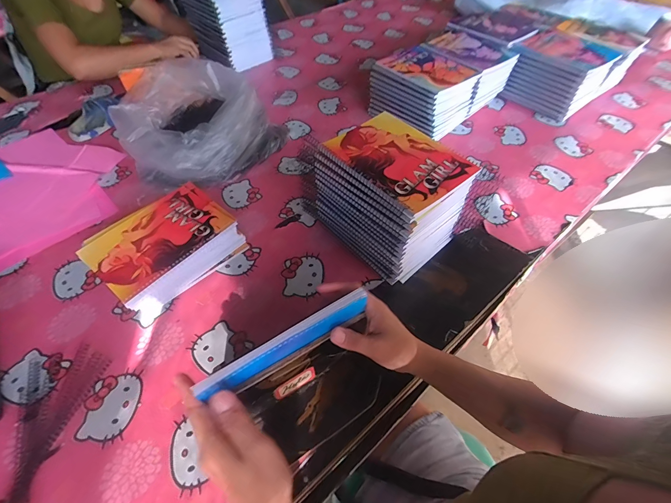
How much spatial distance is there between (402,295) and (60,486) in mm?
505

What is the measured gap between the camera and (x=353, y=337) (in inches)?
14.70

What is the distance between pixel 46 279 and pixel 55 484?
1.099 ft

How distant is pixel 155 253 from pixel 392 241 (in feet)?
1.20

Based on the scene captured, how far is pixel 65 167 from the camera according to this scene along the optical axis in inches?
29.19

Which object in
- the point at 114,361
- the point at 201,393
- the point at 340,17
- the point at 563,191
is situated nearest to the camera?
the point at 201,393

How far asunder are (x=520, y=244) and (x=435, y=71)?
17.91 inches

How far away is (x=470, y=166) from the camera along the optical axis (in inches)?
19.51

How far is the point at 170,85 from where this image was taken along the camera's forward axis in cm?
75.3

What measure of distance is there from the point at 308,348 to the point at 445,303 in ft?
0.88

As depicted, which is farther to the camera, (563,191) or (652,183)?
(652,183)

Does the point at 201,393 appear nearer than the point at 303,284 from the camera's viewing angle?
Yes

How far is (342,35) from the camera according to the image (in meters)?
1.24

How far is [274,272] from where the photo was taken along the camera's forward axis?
0.58 meters

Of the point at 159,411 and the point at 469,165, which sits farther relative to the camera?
the point at 469,165

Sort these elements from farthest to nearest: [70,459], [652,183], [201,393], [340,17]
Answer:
[652,183] > [340,17] > [70,459] > [201,393]

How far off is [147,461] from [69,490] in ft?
0.28

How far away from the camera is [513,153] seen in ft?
2.65

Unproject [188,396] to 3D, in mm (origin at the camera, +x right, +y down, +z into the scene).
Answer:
(-138, 137, 314)

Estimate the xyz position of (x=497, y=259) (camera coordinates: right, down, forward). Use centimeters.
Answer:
(29.1, 1.4, 59.8)

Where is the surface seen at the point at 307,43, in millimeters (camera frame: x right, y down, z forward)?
(-100, -748, 1196)

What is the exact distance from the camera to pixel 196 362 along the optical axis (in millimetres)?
482

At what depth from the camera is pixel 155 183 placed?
692 mm
